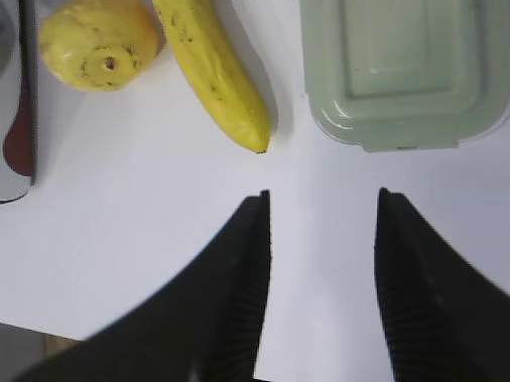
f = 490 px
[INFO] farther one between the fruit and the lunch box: the fruit
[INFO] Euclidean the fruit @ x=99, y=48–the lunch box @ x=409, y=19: 203 millimeters
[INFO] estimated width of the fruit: 74 millimeters
